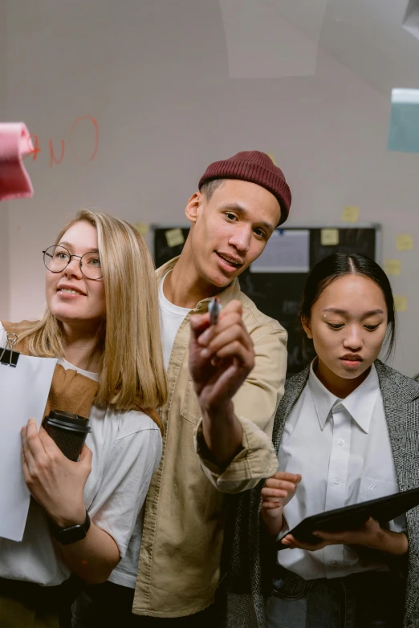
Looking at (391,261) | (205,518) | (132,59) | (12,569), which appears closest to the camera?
(12,569)

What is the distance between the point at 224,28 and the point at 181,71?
221 mm

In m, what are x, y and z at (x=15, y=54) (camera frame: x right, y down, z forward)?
(-0.56, -0.75, 1.66)

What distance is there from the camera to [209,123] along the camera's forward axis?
1.96 m

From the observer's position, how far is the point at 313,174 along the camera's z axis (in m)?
2.10

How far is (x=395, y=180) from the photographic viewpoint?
6.91 feet

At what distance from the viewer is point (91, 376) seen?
111 centimetres

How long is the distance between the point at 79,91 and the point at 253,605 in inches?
60.2

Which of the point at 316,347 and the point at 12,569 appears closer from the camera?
the point at 12,569

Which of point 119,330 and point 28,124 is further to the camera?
point 28,124

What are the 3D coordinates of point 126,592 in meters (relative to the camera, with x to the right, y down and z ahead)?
(-0.18, 0.60, 1.24)

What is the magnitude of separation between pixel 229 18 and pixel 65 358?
3.69 feet

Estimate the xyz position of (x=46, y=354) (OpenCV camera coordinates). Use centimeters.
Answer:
(-31, 8, 109)

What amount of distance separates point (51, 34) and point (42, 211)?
1.69ft

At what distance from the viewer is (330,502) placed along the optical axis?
4.07 ft

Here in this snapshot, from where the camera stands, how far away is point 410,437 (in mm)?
1226

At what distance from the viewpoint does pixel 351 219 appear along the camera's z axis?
7.07 ft

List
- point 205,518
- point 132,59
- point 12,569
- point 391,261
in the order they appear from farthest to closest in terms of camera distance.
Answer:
point 391,261, point 132,59, point 205,518, point 12,569

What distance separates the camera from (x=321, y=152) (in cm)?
206

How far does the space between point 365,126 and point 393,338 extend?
944 millimetres

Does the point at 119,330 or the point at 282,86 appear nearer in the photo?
the point at 119,330

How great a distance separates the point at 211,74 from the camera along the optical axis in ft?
5.95

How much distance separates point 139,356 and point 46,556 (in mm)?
385
